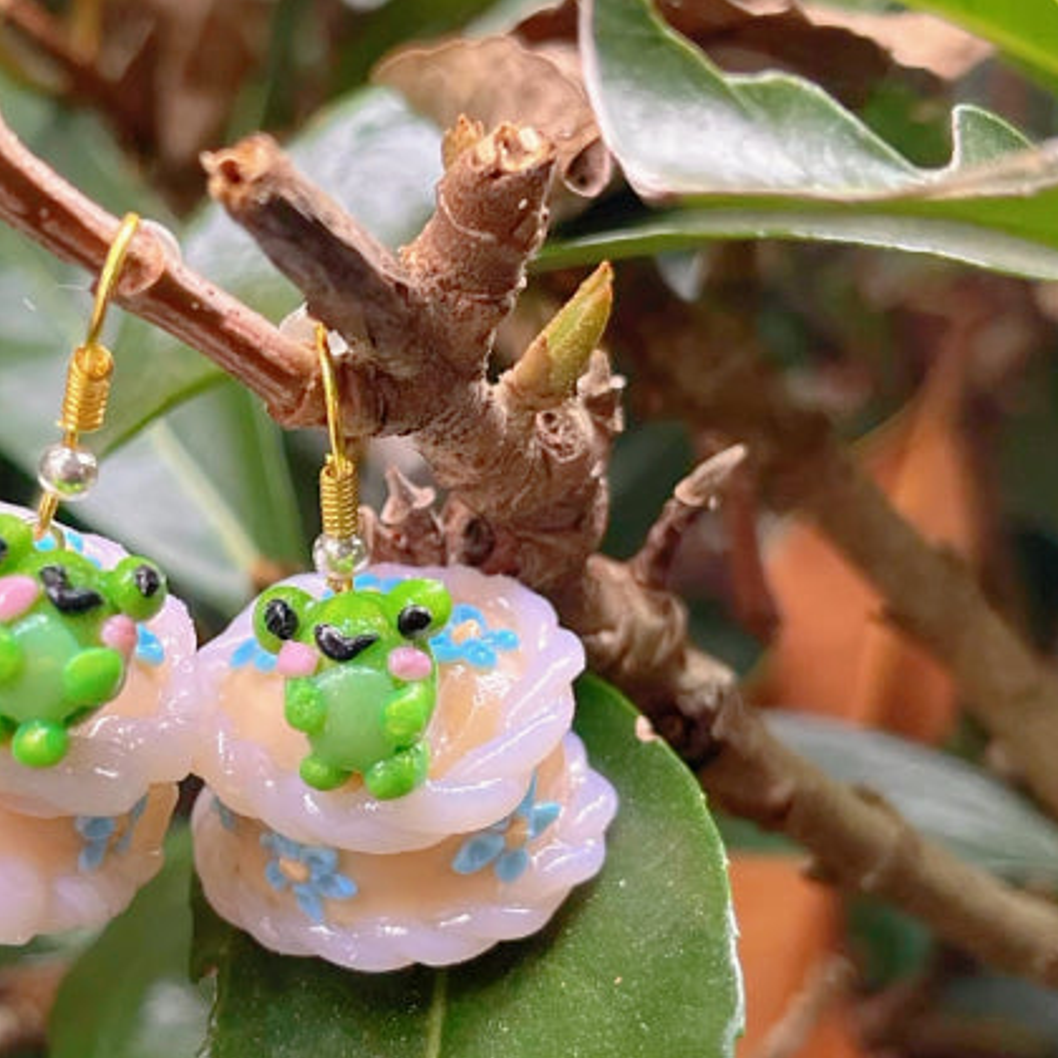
Next, the distance between the gold ear wire hook seen at <84, 391> and the brown tree branch seen at <547, 479>. -> 1 in
What is the distance between the camera and the brown tree branch seen at <547, 479>? -> 5 in
Could you figure out which of the gold ear wire hook seen at <84, 391> and point <303, 21> is farther away? -> Point <303, 21>
Determine the distance from point <295, 872> to point <303, 21>. -> 5 in
